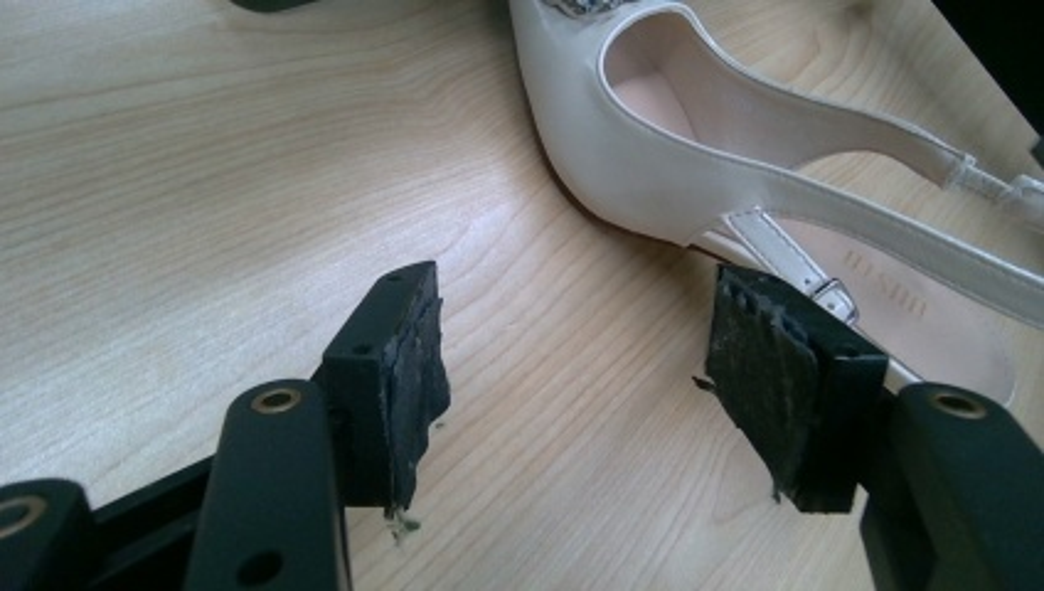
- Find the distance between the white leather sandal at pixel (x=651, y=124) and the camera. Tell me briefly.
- Its depth is about 16.6 centimeters.
